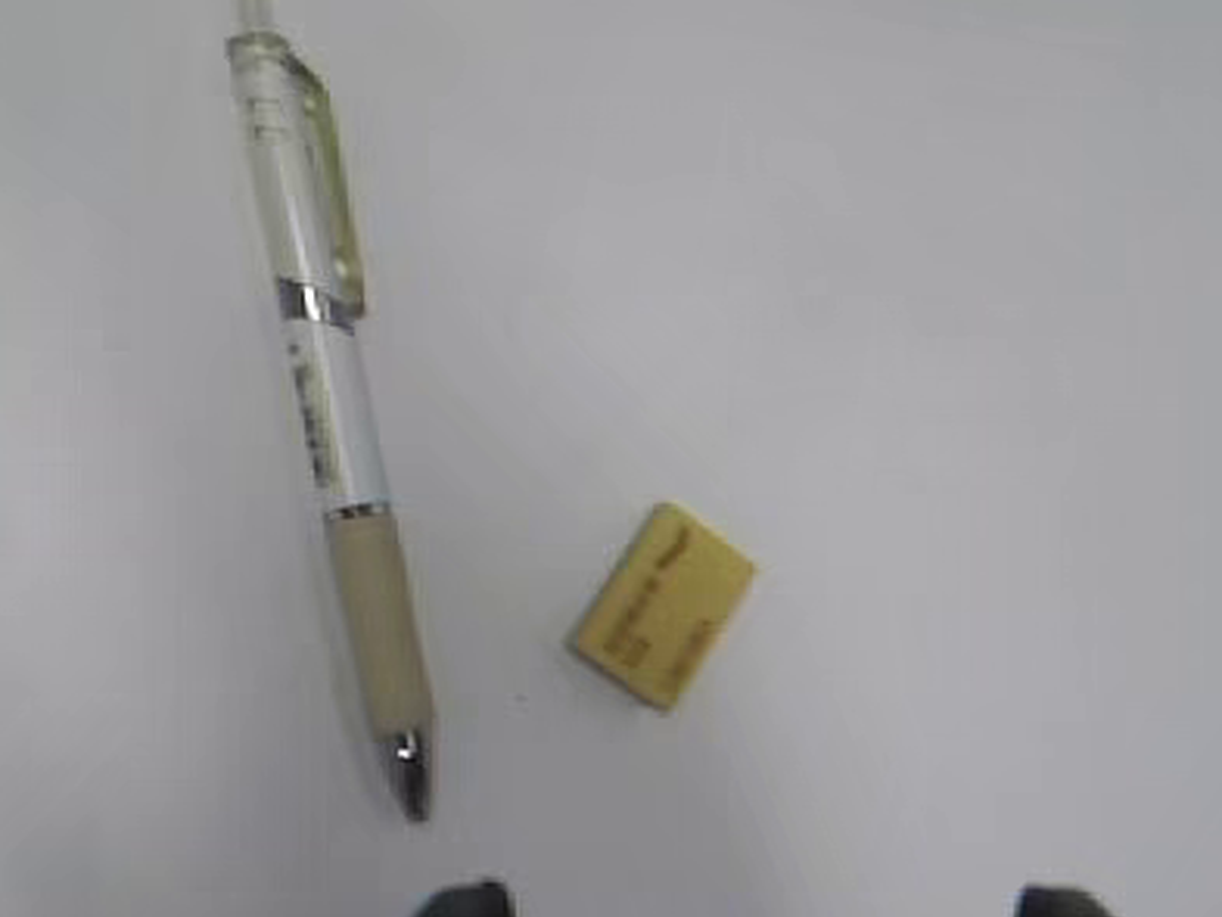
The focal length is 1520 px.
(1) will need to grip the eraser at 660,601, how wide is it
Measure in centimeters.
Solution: 2.3 cm
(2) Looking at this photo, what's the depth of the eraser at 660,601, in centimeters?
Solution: 27.2 cm
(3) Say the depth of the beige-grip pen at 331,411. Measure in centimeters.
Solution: 25.7 cm
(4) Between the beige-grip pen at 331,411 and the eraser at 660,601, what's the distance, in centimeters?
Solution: 6.5 cm
